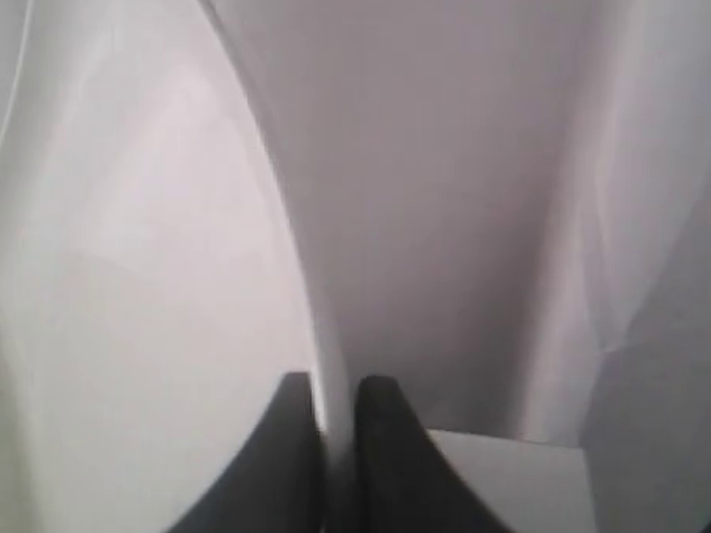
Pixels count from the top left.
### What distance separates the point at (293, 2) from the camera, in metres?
Roughly 0.352 metres.

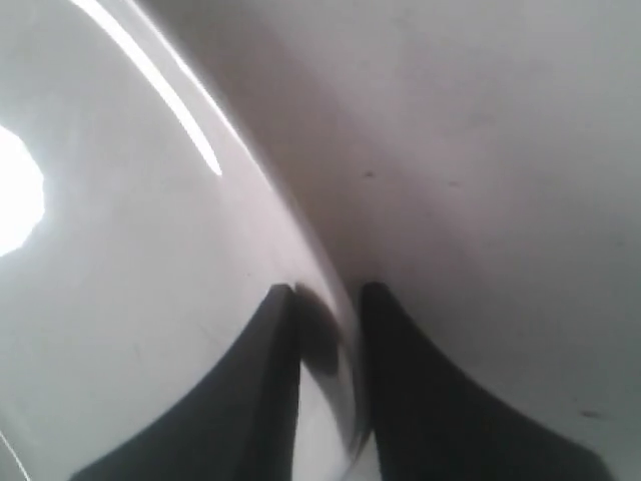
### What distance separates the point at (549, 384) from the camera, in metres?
Roughly 0.124 metres.

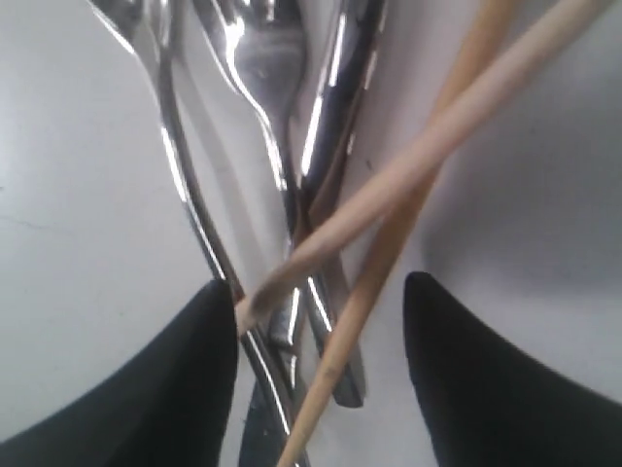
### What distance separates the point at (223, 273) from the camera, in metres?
Roughly 0.154 metres.

